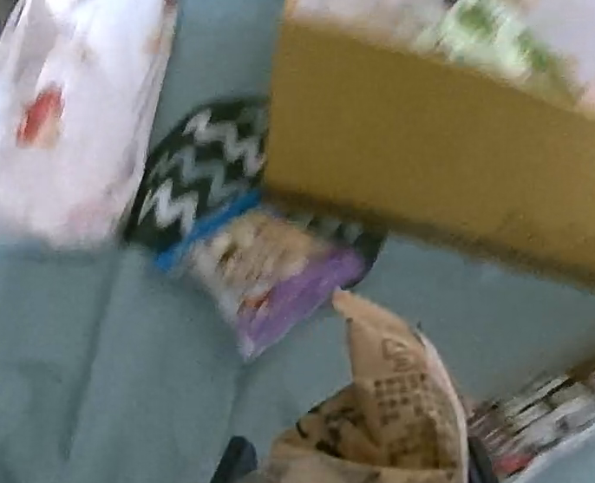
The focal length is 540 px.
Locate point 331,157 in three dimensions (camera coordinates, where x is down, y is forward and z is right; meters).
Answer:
(-0.037, 0.231, 0.014)

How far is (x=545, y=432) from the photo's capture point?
0.708ft

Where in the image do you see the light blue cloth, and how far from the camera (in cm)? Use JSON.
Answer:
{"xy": [24, 353], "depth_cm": 22.5}

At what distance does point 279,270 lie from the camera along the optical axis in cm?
23.9

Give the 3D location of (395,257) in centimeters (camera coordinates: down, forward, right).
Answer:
(0.8, 27.6, 5.1)

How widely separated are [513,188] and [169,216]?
6.41 inches

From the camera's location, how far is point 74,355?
228 millimetres

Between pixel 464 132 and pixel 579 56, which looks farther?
pixel 579 56

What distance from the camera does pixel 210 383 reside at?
23.0cm

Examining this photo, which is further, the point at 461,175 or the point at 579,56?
the point at 579,56

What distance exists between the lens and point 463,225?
0.829 feet

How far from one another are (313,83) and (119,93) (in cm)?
11.1

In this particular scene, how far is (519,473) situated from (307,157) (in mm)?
171

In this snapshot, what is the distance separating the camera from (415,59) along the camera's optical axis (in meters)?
0.177

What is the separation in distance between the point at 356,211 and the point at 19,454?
0.196m

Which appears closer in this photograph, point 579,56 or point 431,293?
point 431,293

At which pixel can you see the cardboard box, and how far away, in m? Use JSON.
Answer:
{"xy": [527, 179], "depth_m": 0.213}

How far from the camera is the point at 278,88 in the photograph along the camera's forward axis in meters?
0.205

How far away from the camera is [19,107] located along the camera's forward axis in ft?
0.690
